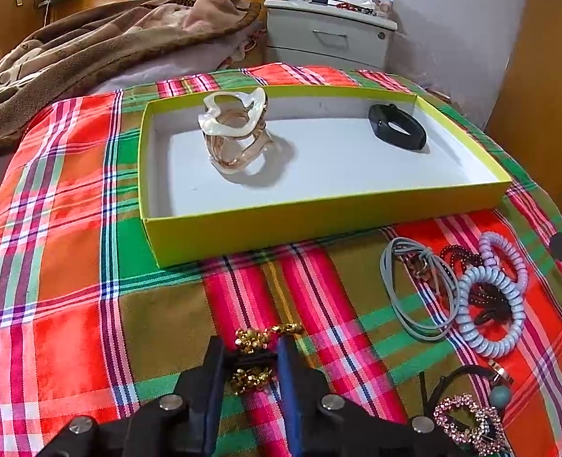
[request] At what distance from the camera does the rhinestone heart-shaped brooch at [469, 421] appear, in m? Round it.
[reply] 0.10
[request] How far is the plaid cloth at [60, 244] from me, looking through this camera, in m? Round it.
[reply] 0.15
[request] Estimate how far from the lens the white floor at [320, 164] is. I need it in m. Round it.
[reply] 0.22
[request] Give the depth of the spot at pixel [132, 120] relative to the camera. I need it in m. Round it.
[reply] 0.25
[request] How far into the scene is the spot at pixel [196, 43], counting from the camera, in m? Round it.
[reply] 0.55
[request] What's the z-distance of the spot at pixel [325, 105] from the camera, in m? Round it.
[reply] 0.27
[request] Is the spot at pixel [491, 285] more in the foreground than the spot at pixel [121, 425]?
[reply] Nope
